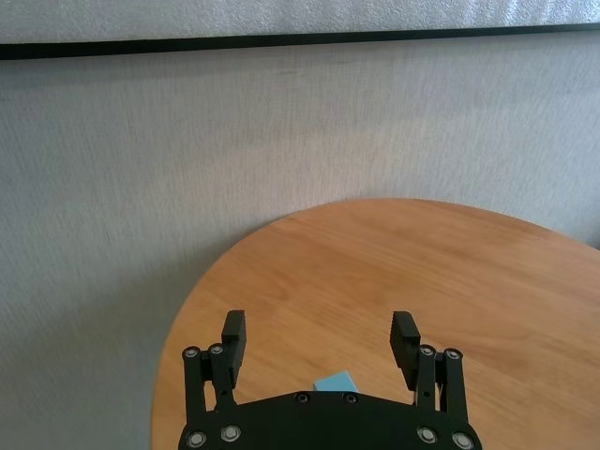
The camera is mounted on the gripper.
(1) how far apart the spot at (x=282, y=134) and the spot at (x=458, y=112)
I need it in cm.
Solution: Looks like 34.4 cm.
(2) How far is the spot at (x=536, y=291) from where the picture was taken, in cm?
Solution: Around 43.5 cm.
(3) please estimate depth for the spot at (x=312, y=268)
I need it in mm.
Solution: About 461 mm.
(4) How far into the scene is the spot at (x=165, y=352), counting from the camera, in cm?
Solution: I'd say 35.4 cm.
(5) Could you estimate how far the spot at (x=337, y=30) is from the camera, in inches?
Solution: 16.8 in or so.
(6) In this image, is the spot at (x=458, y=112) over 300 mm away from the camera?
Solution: yes
